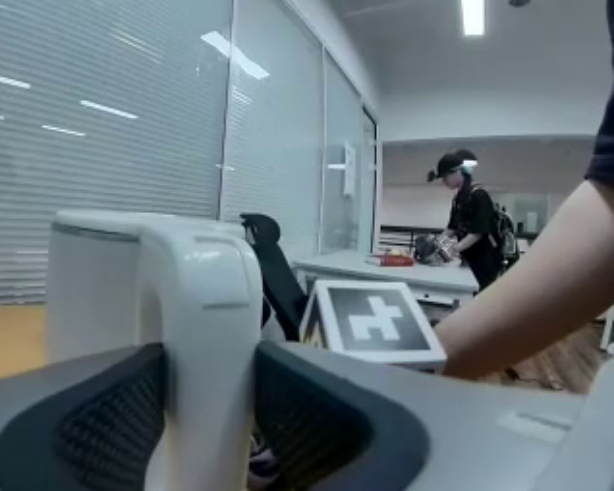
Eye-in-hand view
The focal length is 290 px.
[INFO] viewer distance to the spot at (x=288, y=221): 65 in
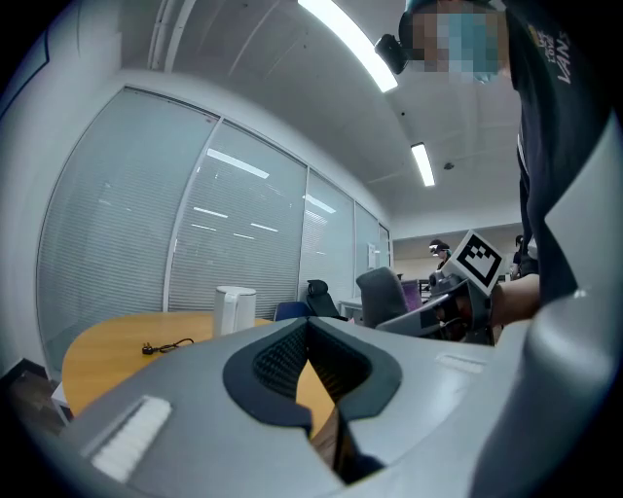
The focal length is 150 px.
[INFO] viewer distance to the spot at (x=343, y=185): 83 in
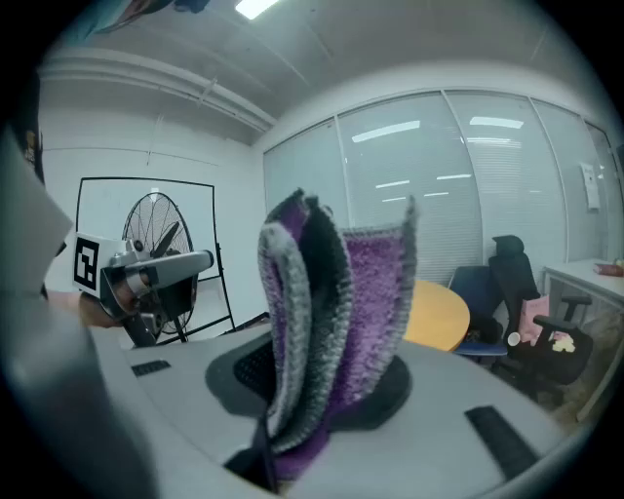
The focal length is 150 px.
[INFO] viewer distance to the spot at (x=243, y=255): 62 in
